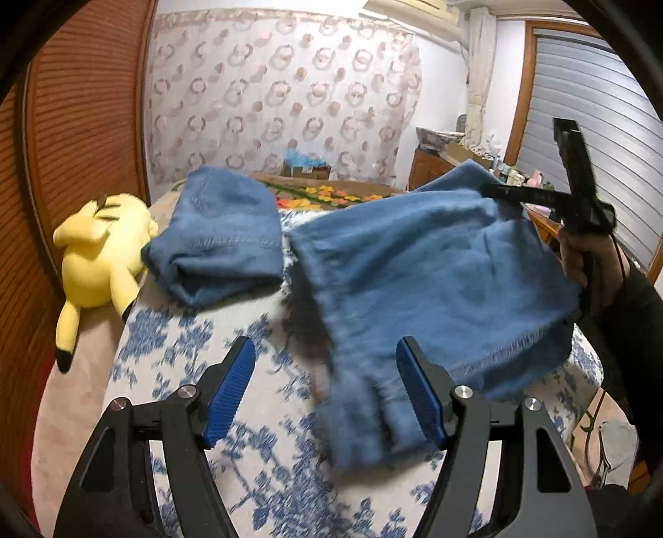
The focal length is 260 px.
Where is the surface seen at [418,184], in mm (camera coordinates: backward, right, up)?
(-2203, 891, 909)

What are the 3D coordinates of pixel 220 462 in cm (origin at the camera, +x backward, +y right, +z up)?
(-13.4, -7.3, -12.8)

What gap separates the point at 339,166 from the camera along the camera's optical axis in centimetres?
207.8

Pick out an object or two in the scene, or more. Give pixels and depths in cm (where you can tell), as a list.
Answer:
- blue denim pants (435, 269)
- blue-flowered cover (187, 360): 19.4 cm
- yellow plush toy (100, 248)
- wooden dresser (431, 166): 197.3 cm

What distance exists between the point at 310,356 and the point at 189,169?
2.12 meters

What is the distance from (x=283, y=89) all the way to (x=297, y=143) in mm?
492

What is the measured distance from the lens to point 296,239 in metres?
0.19

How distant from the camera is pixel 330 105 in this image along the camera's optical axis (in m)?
1.74

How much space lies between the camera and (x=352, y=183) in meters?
1.56

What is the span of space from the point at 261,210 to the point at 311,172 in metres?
1.66

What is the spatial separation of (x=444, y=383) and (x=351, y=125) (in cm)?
225.2

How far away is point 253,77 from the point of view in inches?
56.88

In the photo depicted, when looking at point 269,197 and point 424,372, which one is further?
point 269,197

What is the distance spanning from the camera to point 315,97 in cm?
167.3

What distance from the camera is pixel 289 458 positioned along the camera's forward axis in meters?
0.15

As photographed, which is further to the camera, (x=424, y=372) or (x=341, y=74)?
(x=341, y=74)

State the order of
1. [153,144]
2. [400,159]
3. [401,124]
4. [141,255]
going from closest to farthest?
[141,255] < [153,144] < [401,124] < [400,159]

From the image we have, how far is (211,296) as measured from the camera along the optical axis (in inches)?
9.33
